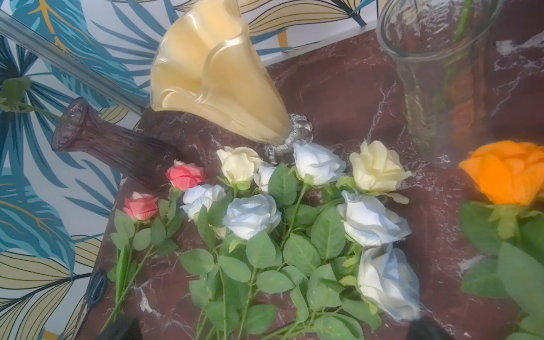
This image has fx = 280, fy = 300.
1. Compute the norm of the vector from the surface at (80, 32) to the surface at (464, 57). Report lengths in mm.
I'd say 740 mm.
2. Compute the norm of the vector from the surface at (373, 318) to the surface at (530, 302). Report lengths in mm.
I'd say 137 mm.
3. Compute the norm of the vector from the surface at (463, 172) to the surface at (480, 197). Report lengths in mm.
I'd say 31 mm.
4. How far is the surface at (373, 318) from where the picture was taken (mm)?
Roughly 305 mm.
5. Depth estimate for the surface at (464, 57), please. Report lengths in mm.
I'd estimate 198 mm.
